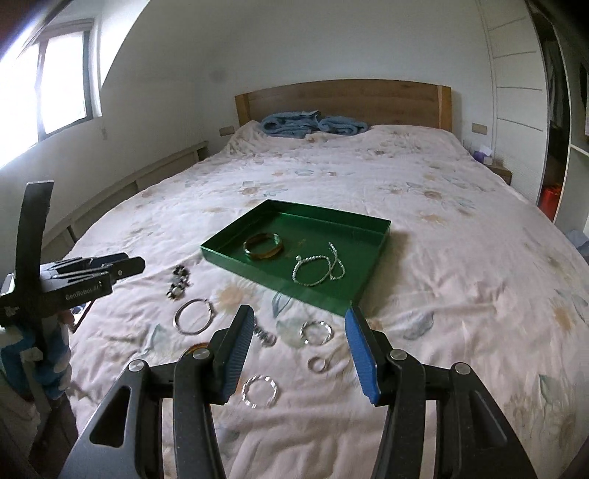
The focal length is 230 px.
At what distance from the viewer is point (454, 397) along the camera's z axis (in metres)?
0.045

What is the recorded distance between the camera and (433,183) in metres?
0.623

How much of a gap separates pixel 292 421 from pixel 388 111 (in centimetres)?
188.8

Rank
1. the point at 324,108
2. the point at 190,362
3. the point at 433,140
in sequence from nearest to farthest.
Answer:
the point at 190,362 → the point at 433,140 → the point at 324,108

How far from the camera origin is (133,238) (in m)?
0.551

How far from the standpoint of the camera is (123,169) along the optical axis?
1.176 meters

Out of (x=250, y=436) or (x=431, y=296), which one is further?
(x=431, y=296)

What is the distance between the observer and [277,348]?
255 millimetres

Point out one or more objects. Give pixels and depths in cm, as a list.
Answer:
- bed (460,258): 33.0 cm
- green tray (370,236): 42.6 cm

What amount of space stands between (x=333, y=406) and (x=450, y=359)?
0.470 feet

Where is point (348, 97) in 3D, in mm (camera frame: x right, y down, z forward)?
(377, -1194, 1446)

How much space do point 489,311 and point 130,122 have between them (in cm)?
203.7

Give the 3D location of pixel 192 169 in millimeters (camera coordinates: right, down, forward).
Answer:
(-622, -472, 1152)

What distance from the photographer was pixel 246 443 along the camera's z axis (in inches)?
6.34

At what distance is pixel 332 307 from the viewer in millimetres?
283

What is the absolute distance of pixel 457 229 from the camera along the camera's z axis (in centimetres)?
40.0

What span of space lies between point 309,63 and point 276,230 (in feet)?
5.761
